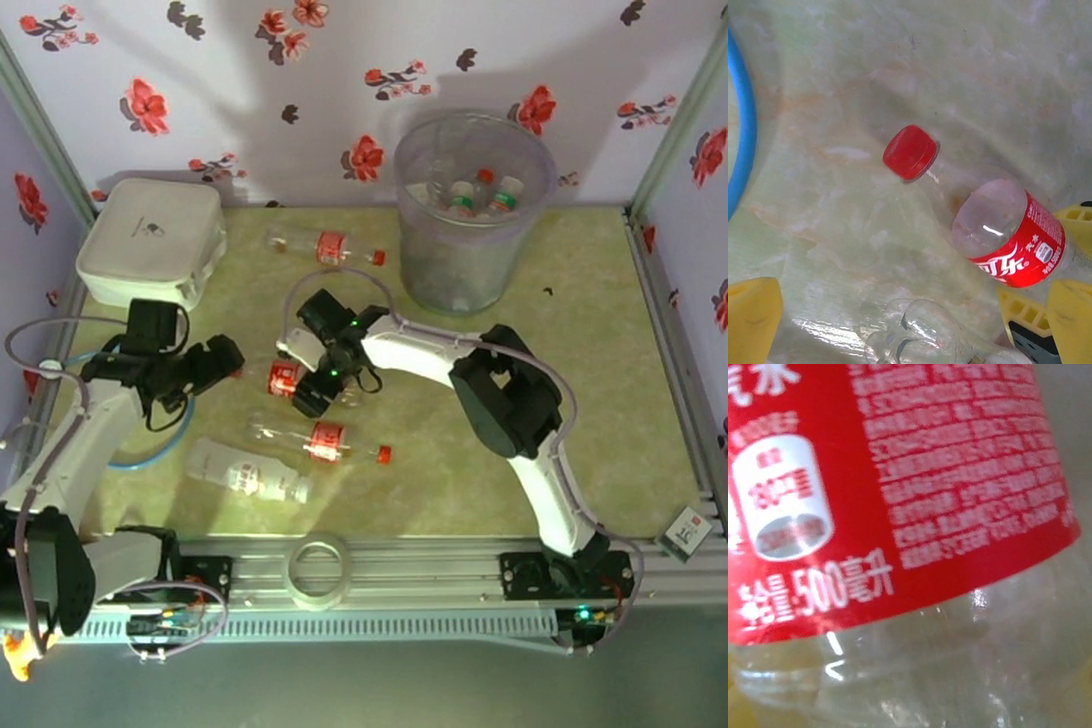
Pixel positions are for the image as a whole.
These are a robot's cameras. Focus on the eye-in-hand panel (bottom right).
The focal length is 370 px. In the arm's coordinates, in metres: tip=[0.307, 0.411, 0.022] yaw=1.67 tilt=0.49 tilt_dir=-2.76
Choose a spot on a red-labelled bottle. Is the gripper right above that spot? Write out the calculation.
Red-labelled bottle: pixel (863, 444)
Where the gripper would land: (962, 637)
Offset right in the image ≈ -0.002 m
Offset up in the image ≈ 0.041 m
Image right, in the arm's axes = (cos(yaw), sin(yaw)) = (cos(1.67), sin(1.67)) = (-0.099, 0.995)
Image up, in the arm's axes = (-sin(yaw), cos(yaw)) = (-0.995, -0.099)
Move = offset right · image right + offset up · image up = -0.002 · (-0.099, 0.995) + 0.041 · (-0.995, -0.099) = (-0.041, -0.006) m
Goal = tip + move = (0.307, 0.411) + (-0.041, -0.006) = (0.266, 0.405) m
Length of the move = √((-0.041)² + (-0.006)²) = 0.041 m
Lined up (within 0.02 m)? 0.041 ≥ 0.02, so no
